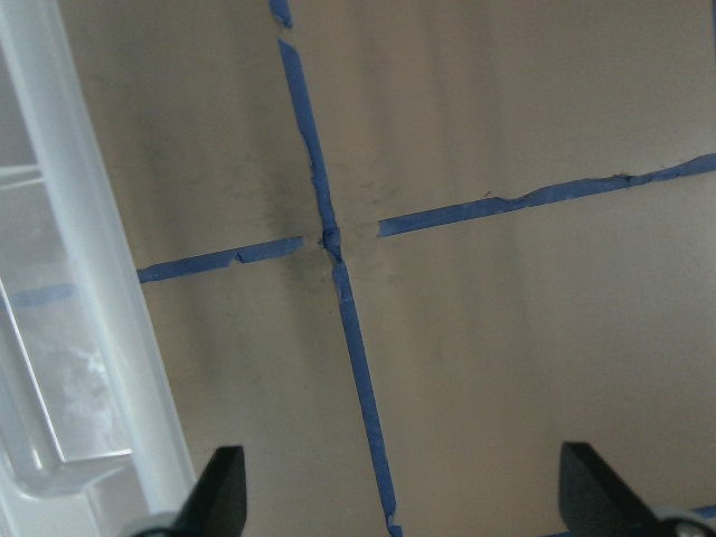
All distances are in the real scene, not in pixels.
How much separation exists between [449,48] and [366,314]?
0.528ft

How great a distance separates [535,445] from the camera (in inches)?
13.42

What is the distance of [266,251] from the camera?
1.018 feet

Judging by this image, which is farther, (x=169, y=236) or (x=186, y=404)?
(x=186, y=404)

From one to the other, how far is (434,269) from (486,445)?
126 mm

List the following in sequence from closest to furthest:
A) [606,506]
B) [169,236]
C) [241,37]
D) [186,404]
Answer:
[606,506] < [241,37] < [169,236] < [186,404]

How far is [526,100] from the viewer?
11.48 inches

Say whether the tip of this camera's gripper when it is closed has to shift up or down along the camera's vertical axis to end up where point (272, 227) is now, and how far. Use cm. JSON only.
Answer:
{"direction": "up", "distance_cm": 8.2}

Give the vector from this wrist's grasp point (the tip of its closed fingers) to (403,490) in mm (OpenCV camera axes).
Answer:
(15, 92, 188)

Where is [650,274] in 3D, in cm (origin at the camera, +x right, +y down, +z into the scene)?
(17.4, 0.6, 31.5)

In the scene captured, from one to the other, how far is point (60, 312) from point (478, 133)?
27.4 cm

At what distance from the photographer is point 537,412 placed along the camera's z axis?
0.335 metres

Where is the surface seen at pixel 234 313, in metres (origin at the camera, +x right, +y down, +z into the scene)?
(-0.080, 0.030, 0.319)

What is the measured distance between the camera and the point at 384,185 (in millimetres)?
302

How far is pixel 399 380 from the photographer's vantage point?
330 millimetres

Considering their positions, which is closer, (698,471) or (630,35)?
(630,35)

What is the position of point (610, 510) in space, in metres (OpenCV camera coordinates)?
(0.055, 0.055, 0.115)

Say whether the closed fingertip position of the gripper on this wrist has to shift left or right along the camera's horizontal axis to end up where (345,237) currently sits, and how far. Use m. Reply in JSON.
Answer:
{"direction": "left", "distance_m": 0.023}

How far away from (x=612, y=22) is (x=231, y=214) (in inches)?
9.42

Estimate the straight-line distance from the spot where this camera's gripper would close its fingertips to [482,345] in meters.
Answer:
0.177

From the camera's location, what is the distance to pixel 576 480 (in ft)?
0.437

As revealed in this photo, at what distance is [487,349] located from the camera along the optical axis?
325 millimetres

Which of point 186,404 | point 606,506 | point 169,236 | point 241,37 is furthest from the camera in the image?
point 186,404

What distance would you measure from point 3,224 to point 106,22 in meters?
0.133

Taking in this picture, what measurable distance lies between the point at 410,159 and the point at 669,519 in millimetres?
227

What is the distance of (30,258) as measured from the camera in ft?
1.018

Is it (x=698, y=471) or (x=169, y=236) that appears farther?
(x=698, y=471)
